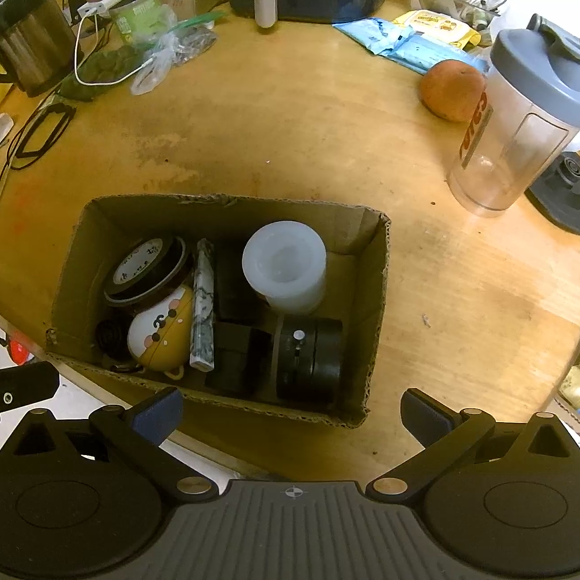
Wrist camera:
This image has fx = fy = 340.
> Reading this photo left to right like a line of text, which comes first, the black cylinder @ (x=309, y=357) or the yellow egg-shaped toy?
the yellow egg-shaped toy
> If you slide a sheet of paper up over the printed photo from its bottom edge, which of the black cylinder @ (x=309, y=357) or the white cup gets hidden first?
the black cylinder
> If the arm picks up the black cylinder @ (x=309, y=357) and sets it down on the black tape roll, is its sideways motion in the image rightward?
no
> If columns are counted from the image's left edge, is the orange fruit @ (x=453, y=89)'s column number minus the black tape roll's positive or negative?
positive
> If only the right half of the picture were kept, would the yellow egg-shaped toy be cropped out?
yes
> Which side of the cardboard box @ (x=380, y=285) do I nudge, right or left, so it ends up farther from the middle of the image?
left
